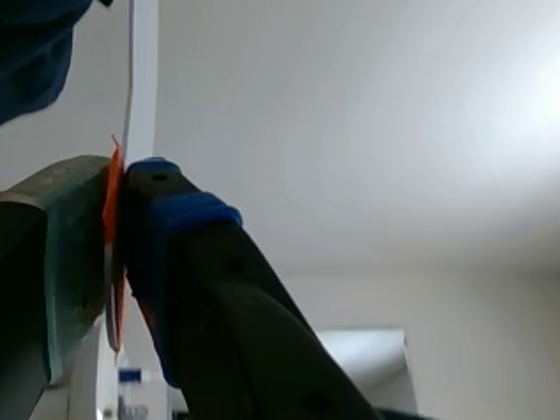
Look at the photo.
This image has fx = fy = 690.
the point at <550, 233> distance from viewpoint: 229.8 cm
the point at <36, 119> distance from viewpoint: 156.6 cm
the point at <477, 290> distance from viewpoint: 258.8 cm
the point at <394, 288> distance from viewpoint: 257.3 cm
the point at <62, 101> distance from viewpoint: 151.6 cm
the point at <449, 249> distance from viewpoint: 238.7 cm
